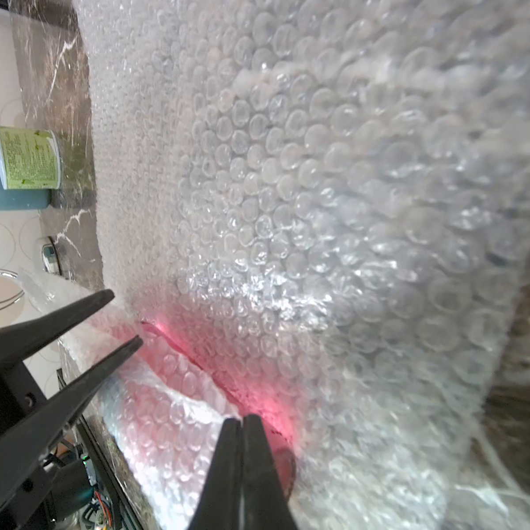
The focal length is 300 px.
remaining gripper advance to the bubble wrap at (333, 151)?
44 millimeters more.
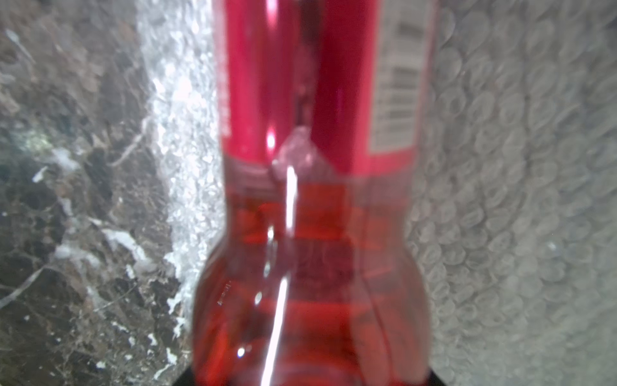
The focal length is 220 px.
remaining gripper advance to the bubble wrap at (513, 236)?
15 millimeters more.
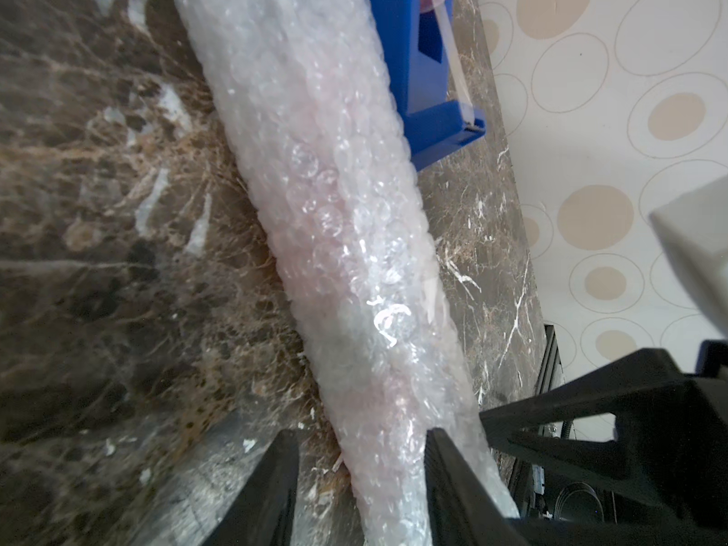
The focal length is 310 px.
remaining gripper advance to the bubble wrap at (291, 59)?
59 millimeters more.
